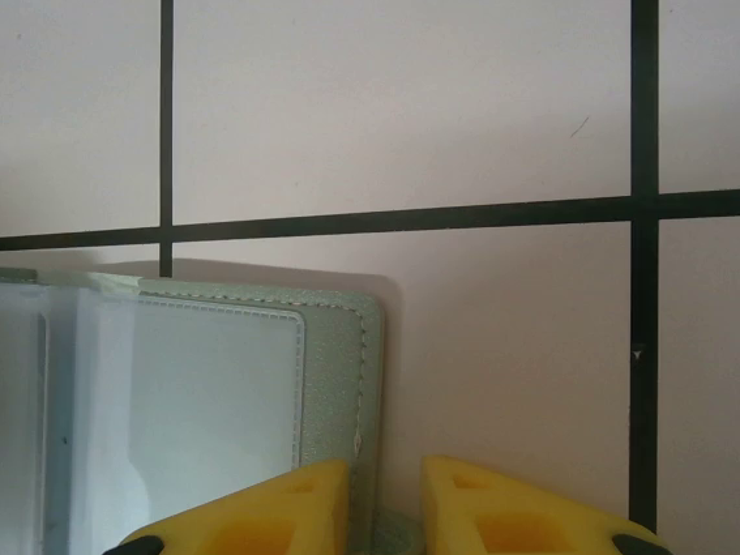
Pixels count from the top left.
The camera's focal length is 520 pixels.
With the point at [578, 233] set to zero depth, the point at [324, 122] sits at 2 cm.
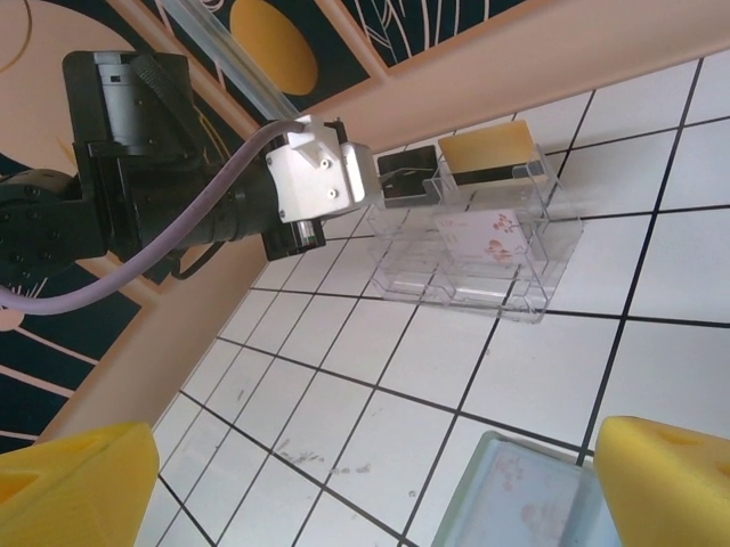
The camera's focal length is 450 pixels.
With the point at [211, 482] set to zero depth, the point at [139, 312] sits at 22 cm.
